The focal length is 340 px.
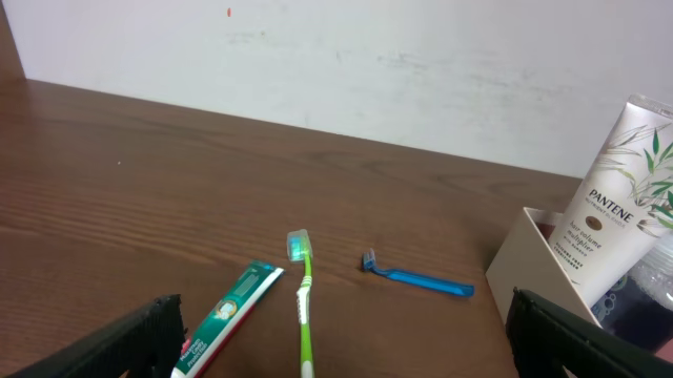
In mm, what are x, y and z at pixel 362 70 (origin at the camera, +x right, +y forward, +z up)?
(37, 556, 194)

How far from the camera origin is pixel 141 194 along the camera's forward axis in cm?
38.2

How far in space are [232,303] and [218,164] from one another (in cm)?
24.8

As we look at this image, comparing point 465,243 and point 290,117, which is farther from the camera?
point 290,117

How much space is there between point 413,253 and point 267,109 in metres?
0.370

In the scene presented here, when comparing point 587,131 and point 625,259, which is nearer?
point 625,259

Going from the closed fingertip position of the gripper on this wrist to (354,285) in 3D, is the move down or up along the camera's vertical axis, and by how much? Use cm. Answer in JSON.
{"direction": "down", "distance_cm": 5.7}

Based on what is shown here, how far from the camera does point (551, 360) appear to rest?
72 mm

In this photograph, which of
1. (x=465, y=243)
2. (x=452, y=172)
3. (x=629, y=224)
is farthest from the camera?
(x=452, y=172)

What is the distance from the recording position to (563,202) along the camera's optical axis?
21.56 inches

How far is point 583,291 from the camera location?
254 millimetres

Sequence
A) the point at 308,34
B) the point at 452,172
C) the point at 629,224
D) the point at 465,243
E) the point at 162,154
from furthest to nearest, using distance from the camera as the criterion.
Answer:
the point at 452,172 > the point at 308,34 > the point at 162,154 > the point at 465,243 > the point at 629,224

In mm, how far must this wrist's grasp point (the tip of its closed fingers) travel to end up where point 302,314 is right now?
197

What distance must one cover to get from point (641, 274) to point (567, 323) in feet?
0.800

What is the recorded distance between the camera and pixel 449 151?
2.053 ft

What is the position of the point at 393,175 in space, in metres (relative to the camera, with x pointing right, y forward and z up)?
(0.083, 0.523, 0.021)

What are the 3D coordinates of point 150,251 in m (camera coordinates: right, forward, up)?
(-0.175, 0.315, -0.057)

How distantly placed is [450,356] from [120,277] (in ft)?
0.930

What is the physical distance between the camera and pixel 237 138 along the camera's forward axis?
0.539 meters

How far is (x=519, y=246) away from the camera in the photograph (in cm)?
30.8

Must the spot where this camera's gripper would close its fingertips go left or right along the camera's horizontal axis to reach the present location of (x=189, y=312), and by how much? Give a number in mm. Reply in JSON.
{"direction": "left", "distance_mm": 118}

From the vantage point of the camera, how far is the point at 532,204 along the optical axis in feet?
1.725

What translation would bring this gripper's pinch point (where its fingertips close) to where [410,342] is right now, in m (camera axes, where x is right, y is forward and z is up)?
(0.060, 0.187, -0.093)

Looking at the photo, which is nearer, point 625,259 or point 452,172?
point 625,259

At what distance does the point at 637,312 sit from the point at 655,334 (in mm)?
20

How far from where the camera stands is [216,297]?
28.7 centimetres

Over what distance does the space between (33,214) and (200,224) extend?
0.509 ft
